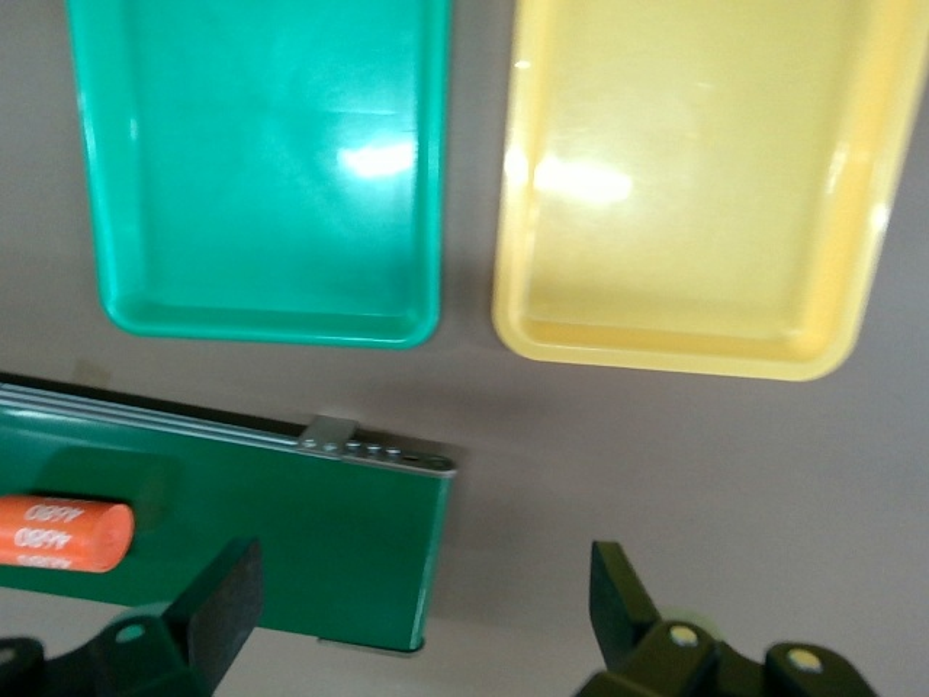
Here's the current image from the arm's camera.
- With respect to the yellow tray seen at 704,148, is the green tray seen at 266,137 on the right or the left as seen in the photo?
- Left
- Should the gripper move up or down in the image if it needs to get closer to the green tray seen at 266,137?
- Up
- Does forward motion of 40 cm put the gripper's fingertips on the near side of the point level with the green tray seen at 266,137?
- No
